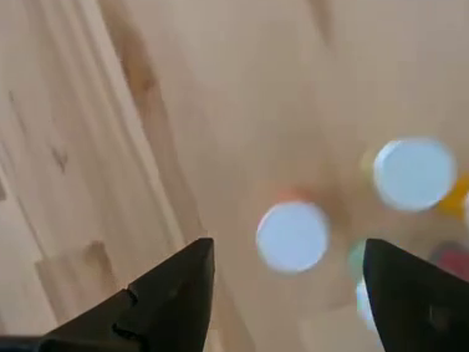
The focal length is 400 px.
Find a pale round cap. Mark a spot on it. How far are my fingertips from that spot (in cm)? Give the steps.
Where the fingertips would meet: pixel (297, 258), depth: about 11.0 cm
Pale round cap: pixel (413, 162), depth: about 15.0 cm
Forward = object depth - fingertip depth = 15.0 - 11.0 = 4.0 cm
Right of the fingertips: about 4.7 cm
Down from the fingertips: about -2.9 cm
Distance = sqrt(forward^2 + right^2 + down^2) = sqrt(4.0^2 + 4.7^2 + (-2.9)^2) = 6.8 cm
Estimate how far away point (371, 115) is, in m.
0.213
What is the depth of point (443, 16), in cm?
20.5
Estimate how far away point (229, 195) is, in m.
0.223
